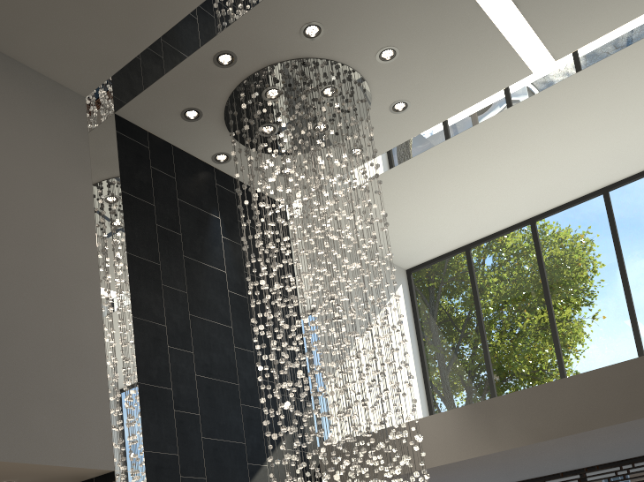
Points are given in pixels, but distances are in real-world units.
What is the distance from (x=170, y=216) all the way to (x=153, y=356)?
142 centimetres

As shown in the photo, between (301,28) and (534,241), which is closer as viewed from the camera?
(301,28)

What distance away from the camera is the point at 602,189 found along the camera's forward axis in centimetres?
944

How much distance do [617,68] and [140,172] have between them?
4279 millimetres

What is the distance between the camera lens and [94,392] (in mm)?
5515

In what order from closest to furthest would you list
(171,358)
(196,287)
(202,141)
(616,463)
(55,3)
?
(55,3), (171,358), (196,287), (202,141), (616,463)

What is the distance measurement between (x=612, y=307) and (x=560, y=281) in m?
0.72

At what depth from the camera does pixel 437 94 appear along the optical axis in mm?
7443

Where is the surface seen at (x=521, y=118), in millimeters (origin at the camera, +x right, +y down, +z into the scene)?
(1895, -1100, 7978)

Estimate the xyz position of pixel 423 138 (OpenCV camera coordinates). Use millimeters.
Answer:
(977, -941, 8011)

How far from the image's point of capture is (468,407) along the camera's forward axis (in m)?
7.03

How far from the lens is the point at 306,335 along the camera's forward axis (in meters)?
6.63

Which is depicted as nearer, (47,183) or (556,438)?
(47,183)

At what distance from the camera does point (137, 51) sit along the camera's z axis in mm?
6414

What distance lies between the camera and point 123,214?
21.5ft

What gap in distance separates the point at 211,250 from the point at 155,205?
704 millimetres

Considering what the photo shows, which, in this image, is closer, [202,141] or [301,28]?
[301,28]

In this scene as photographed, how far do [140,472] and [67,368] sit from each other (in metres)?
0.95

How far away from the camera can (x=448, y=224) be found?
970cm

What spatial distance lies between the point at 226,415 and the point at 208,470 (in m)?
0.61

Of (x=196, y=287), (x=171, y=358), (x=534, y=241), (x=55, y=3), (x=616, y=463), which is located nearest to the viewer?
(x=55, y=3)

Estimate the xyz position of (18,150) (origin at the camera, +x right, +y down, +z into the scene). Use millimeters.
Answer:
(-2233, -643, 5919)

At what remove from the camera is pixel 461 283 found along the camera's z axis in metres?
10.2
